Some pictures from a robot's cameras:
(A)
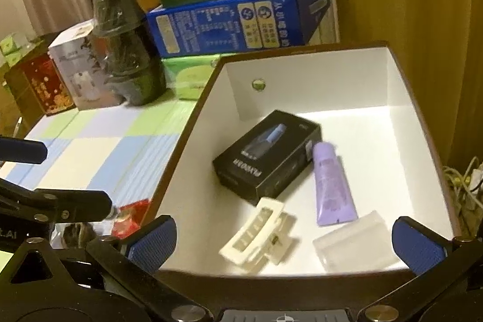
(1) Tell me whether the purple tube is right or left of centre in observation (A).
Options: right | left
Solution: right
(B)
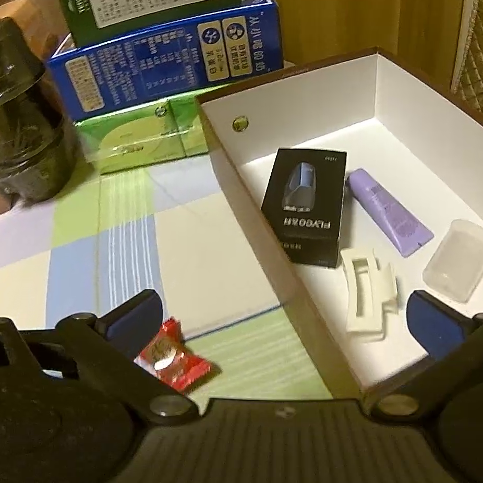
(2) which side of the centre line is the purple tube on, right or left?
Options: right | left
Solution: right
